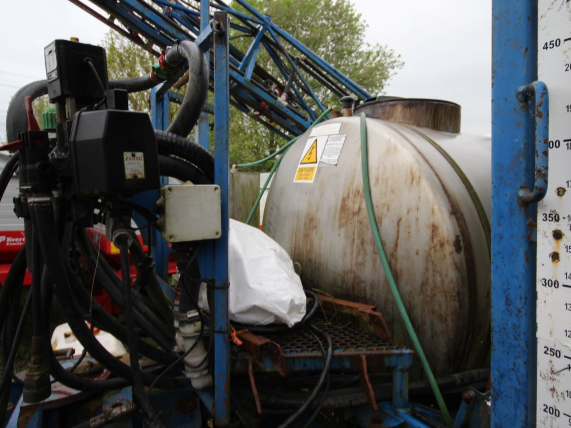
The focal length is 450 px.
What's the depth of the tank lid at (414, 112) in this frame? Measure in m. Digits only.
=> 2.10
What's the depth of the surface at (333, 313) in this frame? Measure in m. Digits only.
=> 1.74
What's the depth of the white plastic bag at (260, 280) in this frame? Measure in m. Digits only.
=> 1.55
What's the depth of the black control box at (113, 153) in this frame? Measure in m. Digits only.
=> 1.10
